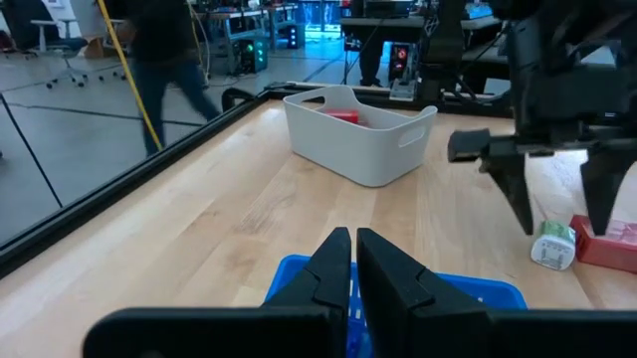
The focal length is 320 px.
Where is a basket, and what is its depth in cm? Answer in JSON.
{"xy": [374, 152], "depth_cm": 38.6}
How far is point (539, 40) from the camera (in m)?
0.28
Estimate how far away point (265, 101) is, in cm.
74.8
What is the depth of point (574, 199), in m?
0.39
